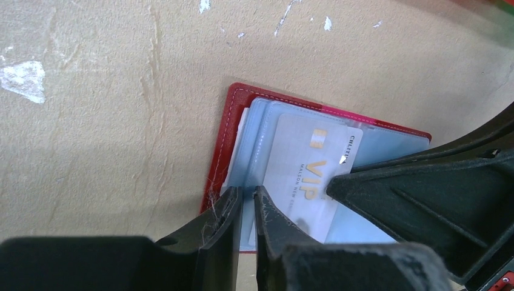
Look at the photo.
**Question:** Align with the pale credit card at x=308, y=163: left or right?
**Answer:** Right

